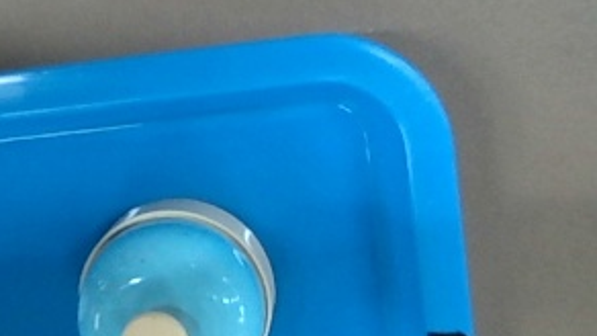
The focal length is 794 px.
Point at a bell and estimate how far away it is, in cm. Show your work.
Position in the image: (174, 306)
Opposite edges: (78, 304), (275, 304)
Span in pixels = 275 − 78 = 197 px
Actual span ≈ 6.2 cm
Depth = focal length × actual span ÷ span in pixels = 794 × 6.2 ÷ 197 = 25.0 cm
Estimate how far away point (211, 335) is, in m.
0.234
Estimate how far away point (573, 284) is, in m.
0.259
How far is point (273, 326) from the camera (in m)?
0.270
